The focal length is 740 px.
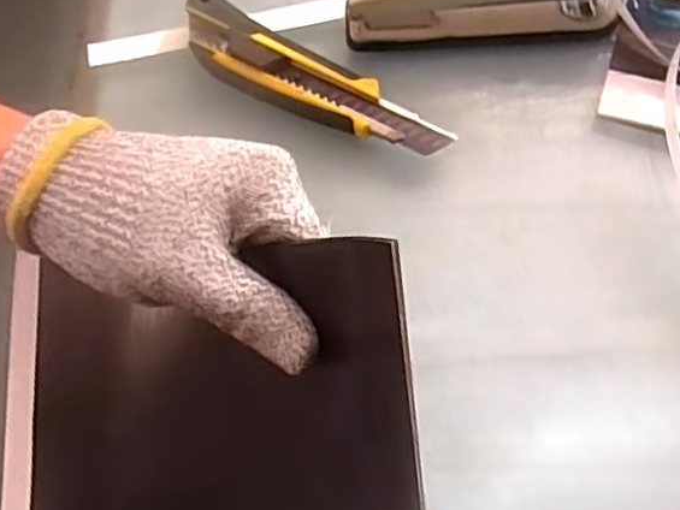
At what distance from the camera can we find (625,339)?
35.4 centimetres

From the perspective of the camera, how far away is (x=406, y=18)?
40.4 cm

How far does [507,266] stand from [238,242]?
16.1cm

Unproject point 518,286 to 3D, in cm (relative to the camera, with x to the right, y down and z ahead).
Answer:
(9.2, 1.7, 36.9)

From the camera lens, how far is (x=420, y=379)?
367mm

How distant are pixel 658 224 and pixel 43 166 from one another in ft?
0.942

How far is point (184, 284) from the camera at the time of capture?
261 mm

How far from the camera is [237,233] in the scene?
0.266m

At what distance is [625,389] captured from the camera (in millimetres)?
348

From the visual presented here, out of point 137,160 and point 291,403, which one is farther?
point 291,403

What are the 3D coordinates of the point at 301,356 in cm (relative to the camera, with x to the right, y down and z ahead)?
(-1.3, 3.6, 26.2)

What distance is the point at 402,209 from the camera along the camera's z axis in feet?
1.297

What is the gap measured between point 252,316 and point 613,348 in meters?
0.191

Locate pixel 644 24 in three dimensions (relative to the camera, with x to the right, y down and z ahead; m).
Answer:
(0.174, -0.132, 0.401)

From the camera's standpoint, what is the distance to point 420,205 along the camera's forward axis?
0.394 metres

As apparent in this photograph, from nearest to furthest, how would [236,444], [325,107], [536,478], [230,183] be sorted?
[230,183]
[536,478]
[325,107]
[236,444]

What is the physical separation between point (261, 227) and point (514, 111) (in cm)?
19.7

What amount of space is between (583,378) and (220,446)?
10.25 inches

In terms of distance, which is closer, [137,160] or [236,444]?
[137,160]

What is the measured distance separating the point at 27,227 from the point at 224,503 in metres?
0.291

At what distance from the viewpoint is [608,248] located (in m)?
0.370

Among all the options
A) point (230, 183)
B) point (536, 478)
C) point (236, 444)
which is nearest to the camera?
point (230, 183)
